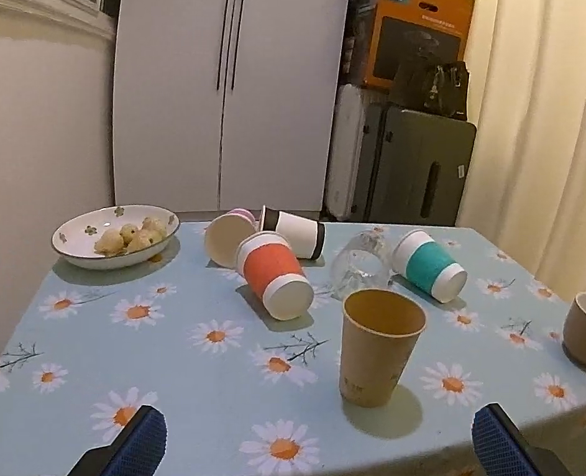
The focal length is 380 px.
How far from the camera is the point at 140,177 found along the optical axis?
169.2 centimetres

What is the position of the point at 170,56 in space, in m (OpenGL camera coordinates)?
(-0.540, 0.816, -1.502)

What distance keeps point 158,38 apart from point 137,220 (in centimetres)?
124.4

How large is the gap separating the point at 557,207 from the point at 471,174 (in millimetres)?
419

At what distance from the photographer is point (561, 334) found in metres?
0.433

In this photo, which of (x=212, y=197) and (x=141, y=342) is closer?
(x=141, y=342)

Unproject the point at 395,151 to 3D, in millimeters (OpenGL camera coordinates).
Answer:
(367, 323, -1352)

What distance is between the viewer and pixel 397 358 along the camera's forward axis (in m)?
0.281

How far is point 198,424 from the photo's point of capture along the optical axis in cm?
27.6

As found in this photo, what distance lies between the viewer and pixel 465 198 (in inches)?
56.50

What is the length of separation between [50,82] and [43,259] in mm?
527

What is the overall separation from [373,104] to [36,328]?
1438 mm

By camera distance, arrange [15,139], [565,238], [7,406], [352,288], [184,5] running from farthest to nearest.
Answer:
1. [184,5]
2. [565,238]
3. [15,139]
4. [352,288]
5. [7,406]

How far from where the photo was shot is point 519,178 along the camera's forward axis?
1201 millimetres

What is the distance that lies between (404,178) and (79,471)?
1433mm

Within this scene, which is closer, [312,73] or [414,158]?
[414,158]

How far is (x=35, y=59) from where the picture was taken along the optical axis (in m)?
0.782

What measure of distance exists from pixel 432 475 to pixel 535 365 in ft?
0.657

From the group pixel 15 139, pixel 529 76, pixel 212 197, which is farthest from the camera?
pixel 212 197

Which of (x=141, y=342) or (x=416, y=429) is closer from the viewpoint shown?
(x=416, y=429)

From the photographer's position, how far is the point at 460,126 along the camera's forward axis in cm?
132.8

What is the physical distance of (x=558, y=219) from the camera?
1.014 metres

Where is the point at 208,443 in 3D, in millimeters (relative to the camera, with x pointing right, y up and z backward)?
(-68, -154, -259)
